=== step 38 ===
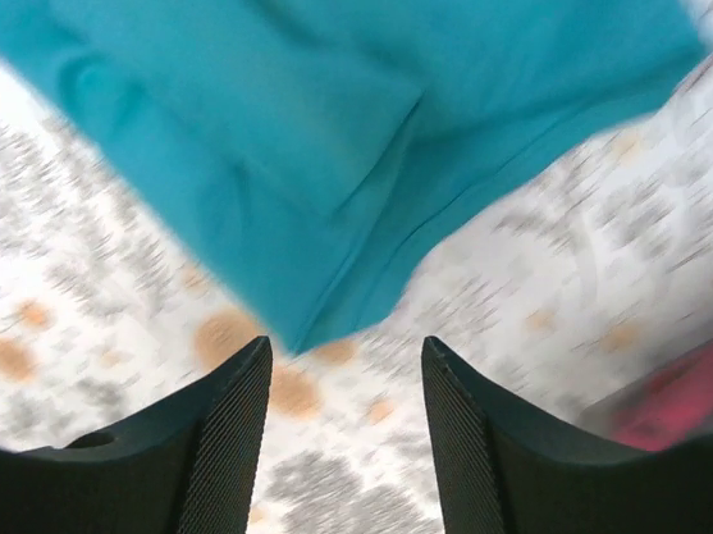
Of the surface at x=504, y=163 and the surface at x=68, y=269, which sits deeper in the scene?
surface at x=68, y=269

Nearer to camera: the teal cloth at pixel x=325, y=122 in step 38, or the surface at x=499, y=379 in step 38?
teal cloth at pixel x=325, y=122 in step 38

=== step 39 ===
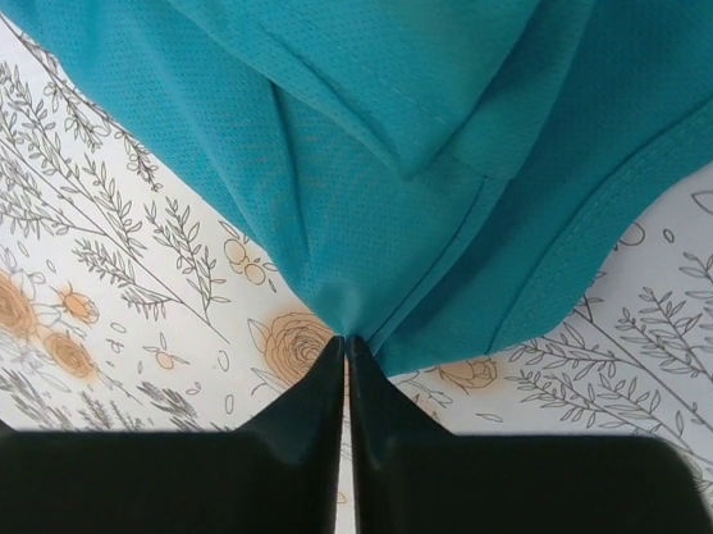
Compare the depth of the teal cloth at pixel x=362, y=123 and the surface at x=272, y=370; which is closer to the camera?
teal cloth at pixel x=362, y=123

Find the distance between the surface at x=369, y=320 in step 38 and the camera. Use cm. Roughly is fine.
25

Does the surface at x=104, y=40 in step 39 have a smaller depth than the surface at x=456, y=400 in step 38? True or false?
false

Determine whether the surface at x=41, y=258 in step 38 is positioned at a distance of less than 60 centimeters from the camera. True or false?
true

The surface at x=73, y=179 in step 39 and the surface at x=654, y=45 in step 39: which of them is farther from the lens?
surface at x=73, y=179 in step 39

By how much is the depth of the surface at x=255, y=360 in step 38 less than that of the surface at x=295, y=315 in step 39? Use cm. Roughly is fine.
6

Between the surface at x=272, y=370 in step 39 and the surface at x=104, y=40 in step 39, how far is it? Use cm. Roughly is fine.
13

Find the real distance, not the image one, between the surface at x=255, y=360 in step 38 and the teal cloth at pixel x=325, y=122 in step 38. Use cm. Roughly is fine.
12

